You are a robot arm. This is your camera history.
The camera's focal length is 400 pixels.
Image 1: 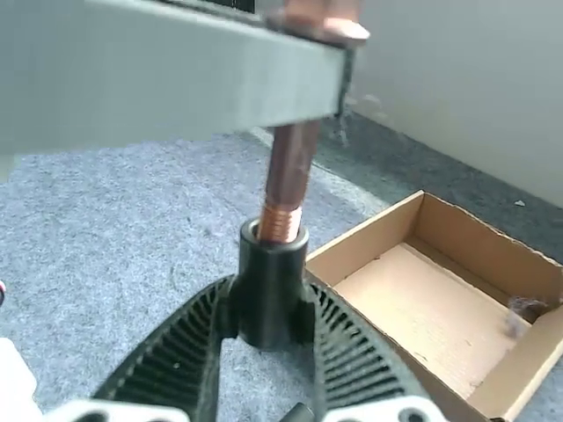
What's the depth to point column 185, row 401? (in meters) 0.078 m
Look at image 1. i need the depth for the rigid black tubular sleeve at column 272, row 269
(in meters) 0.105 m
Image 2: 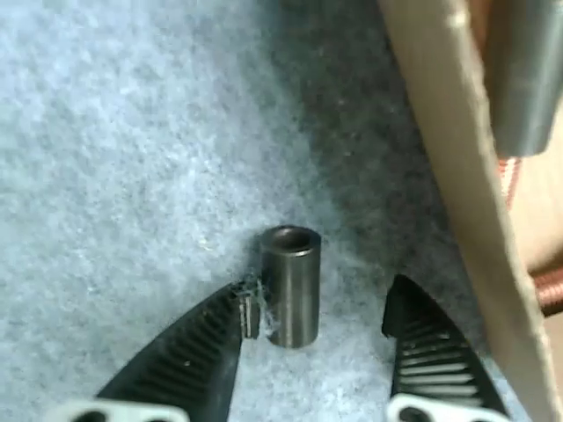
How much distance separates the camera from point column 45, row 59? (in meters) 0.100 m
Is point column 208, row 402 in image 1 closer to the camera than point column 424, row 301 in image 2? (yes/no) yes
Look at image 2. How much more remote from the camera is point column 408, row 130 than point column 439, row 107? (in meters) 0.027 m
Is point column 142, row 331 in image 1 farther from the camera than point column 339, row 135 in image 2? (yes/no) yes
